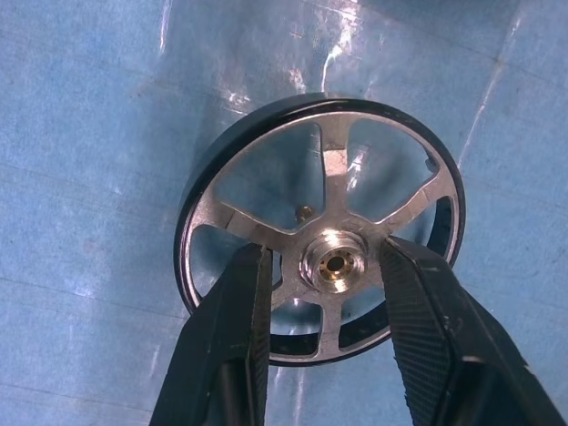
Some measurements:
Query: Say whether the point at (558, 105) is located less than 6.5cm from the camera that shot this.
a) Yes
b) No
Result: b)
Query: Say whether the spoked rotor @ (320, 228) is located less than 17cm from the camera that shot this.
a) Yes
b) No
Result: a)
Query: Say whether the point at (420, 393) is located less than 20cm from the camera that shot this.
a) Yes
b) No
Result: a)
